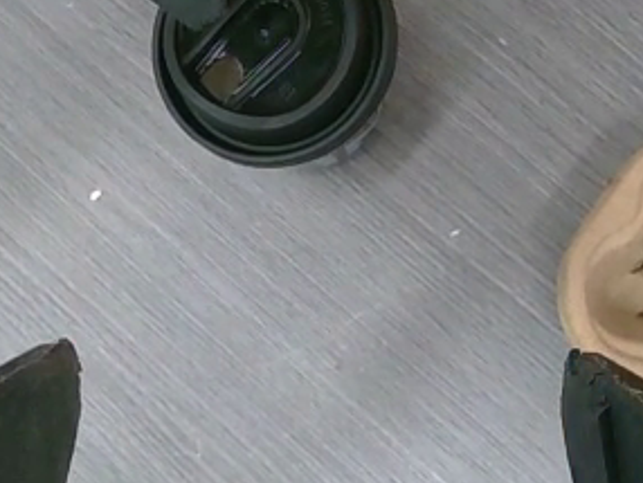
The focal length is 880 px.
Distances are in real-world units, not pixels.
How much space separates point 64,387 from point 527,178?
296 mm

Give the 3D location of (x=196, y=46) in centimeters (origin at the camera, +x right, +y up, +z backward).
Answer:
(-4.4, 6.9, -31.1)

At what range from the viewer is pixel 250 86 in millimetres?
308

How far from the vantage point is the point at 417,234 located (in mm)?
406

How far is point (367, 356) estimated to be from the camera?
15.90 inches

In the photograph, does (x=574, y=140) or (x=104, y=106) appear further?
(x=104, y=106)

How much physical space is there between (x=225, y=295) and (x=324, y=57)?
0.494ft

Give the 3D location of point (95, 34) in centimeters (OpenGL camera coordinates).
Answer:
(-11.1, 10.2, -43.7)

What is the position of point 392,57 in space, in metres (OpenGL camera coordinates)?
(0.025, 0.066, -0.316)

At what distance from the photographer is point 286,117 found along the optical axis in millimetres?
303

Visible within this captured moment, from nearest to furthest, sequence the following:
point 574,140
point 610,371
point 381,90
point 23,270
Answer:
point 610,371, point 381,90, point 574,140, point 23,270

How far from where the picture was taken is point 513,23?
40.9 centimetres

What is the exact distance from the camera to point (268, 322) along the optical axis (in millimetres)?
412

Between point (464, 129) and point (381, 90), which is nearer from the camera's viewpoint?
point (381, 90)

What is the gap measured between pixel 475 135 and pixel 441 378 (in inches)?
4.42

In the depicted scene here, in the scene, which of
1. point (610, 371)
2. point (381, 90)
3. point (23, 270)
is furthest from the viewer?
point (23, 270)

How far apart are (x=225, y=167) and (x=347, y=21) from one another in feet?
0.45

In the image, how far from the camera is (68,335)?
425 mm

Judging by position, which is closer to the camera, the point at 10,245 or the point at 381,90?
the point at 381,90

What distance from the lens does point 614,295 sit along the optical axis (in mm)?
361

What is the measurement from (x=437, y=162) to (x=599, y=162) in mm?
73

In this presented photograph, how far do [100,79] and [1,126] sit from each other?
0.06 metres

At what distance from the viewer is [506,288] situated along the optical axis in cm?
39.8
